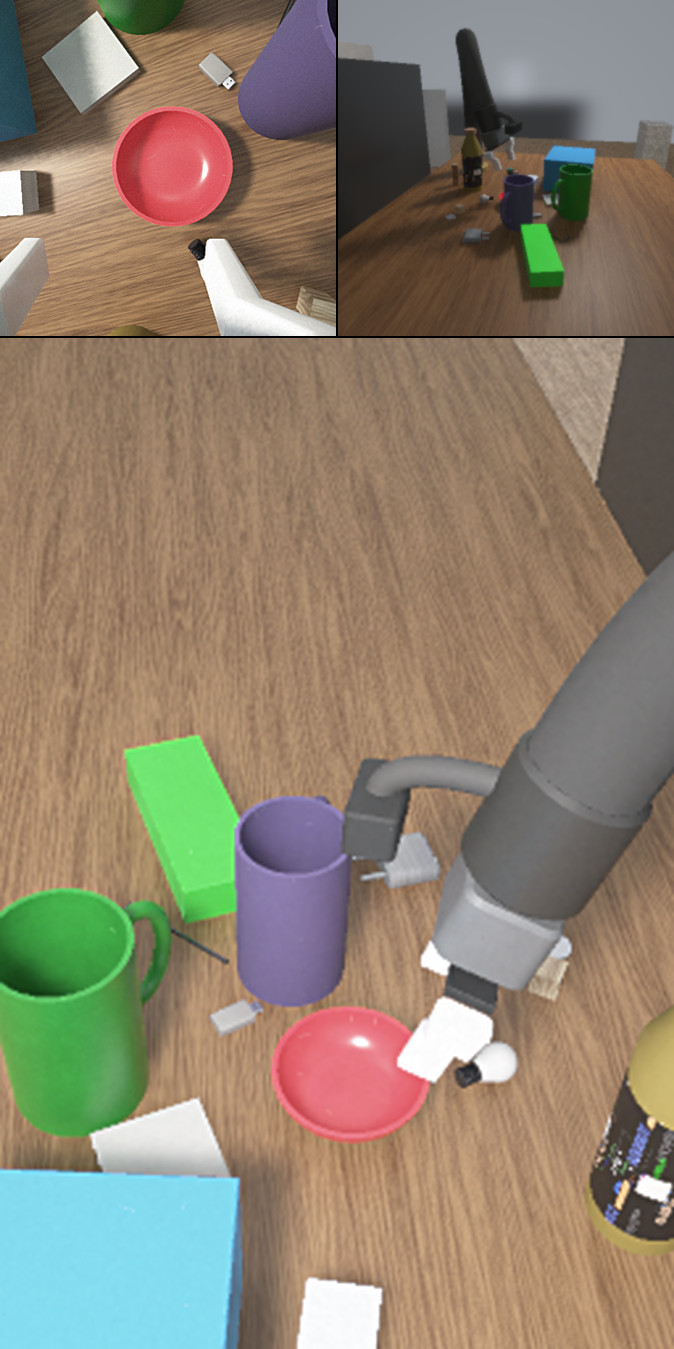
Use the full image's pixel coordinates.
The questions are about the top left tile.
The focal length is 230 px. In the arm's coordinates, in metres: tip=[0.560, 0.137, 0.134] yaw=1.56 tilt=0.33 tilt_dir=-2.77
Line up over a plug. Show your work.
Plug: pixel (217, 71)
Where the gripper would land: (151, 218)
Gap right in the picture ≈ 0.050 m
Gap up in the picture ≈ 0.111 m
Picture right, in the arm's axes = (cos(yaw), sin(yaw)) = (cos(1.56), sin(1.56)) = (0.011, 1.000)
Picture up, in the arm's axes = (-sin(yaw), cos(yaw)) = (-1.000, 0.011)
Move = gap right × picture right + gap up × picture up = 0.050 × (0.011, 1.000) + 0.111 × (-1.000, 0.011) = (-0.110, 0.051) m
Target = tip + move = (0.560, 0.137) + (-0.110, 0.051) = (0.450, 0.188) m
Length of the move = √((-0.110)² + 0.051²) = 0.121 m
Lined up before the move (within 0.02 m)? 0.121 ≥ 0.02, so no
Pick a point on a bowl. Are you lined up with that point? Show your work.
Bowl: pixel (171, 166)
Where the gripper would land: (151, 218)
Gap right in the picture ≈ 0.015 m
Gap up in the picture ≈ 0.037 m
Picture right, in the arm's axes = (cos(yaw), sin(yaw)) = (cos(1.56), sin(1.56)) = (0.011, 1.000)
Picture up, in the arm's axes = (-sin(yaw), cos(yaw)) = (-1.000, 0.011)
Move = gap right × picture right + gap up × picture up = 0.015 × (0.011, 1.000) + 0.037 × (-1.000, 0.011) = (-0.037, 0.015) m
Target = tip + move = (0.560, 0.137) + (-0.037, 0.015) = (0.523, 0.152) m
Length of the move = √((-0.037)² + 0.015²) = 0.040 m
Lined up (within 0.02 m)? 0.040 ≥ 0.02, so no
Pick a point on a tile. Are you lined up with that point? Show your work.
Tile: pixel (90, 64)
Where the gripper would land: (151, 218)
Gap right in the picture ≈ -0.051 m
Gap up in the picture ≈ 0.121 m
Picture right, in the arm's axes = (cos(yaw), sin(yaw)) = (cos(1.56), sin(1.56)) = (0.011, 1.000)
Picture up, in the arm's axes = (-sin(yaw), cos(yaw)) = (-1.000, 0.011)
Move = gap right × picture right + gap up × picture up = -0.051 × (0.011, 1.000) + 0.121 × (-1.000, 0.011) = (-0.122, -0.050) m
Target = tip + move = (0.560, 0.137) + (-0.122, -0.050) = (0.438, 0.087) m
Length of the move = √((-0.122)² + (-0.050)²) = 0.132 m
Lined up (within 0.02 m)? 0.132 ≥ 0.02, so no
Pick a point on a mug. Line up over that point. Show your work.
Mug: pixel (313, 71)
Where the gripper would land: (151, 218)
Gap right in the picture ≈ 0.072 m
Gap up in the picture ≈ 0.073 m
Picture right, in the arm's axes = (cos(yaw), sin(yaw)) = (cos(1.56), sin(1.56)) = (0.011, 1.000)
Picture up, in the arm's axes = (-sin(yaw), cos(yaw)) = (-1.000, 0.011)
Move = gap right × picture right + gap up × picture up = 0.072 × (0.011, 1.000) + 0.073 × (-1.000, 0.011) = (-0.072, 0.073) m
Target = tip + move = (0.560, 0.137) + (-0.072, 0.073) = (0.488, 0.210) m
Length of the move = √((-0.072)² + 0.073²) = 0.103 m
Lined up before the move (within 0.02 m)? 0.103 ≥ 0.02, so no
